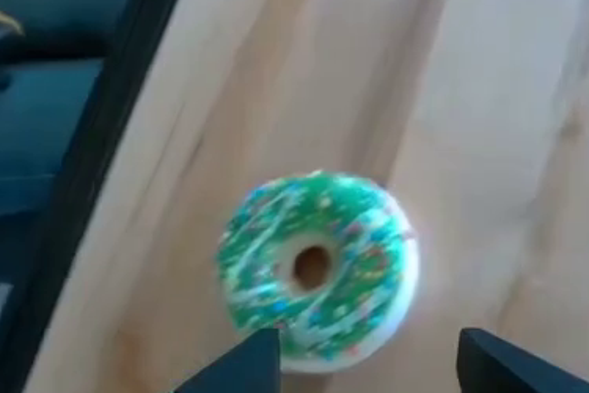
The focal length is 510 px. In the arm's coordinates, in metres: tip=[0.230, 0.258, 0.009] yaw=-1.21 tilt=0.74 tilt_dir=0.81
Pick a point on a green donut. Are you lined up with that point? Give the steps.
Green donut: at (316, 271)
Going straight down, the gripper lands at: (403, 357)
Gap right in the picture ≈ -0.017 m
Gap up in the picture ≈ 0.020 m
Picture right, in the arm's axes = (cos(yaw), sin(yaw)) = (cos(-1.21), sin(-1.21)) = (0.353, -0.936)
Picture up, in the arm's axes = (-sin(yaw), cos(yaw)) = (0.936, 0.353)
Move = gap right × picture right + gap up × picture up = -0.017 × (0.353, -0.936) + 0.020 × (0.936, 0.353) = (0.013, 0.023) m
Goal = tip + move = (0.230, 0.258) + (0.013, 0.023) = (0.243, 0.281) m
Distance to move = √(0.013² + 0.023²) = 0.026 m
Lined up (within 0.02 m)? 0.026 ≥ 0.02, so no
